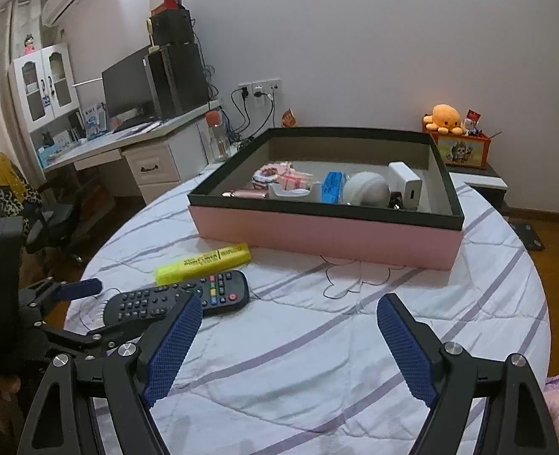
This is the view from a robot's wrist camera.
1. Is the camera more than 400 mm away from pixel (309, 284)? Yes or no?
no
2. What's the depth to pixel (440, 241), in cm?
19.0
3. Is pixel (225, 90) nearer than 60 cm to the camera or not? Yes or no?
no
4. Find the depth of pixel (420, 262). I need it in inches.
8.3
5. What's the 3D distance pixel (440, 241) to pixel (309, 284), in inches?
4.8
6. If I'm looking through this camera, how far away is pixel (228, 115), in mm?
1385
